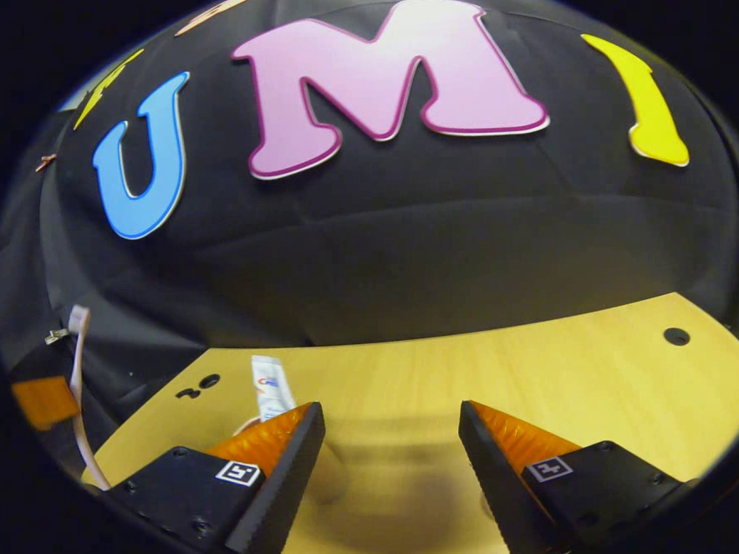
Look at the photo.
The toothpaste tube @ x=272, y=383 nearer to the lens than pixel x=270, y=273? yes
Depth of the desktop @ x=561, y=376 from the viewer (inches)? about 10 inches
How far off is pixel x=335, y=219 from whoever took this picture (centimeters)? about 33 centimeters
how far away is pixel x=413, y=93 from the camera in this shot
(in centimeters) about 23 centimeters
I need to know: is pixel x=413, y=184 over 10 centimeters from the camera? yes
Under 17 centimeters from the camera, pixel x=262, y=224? no
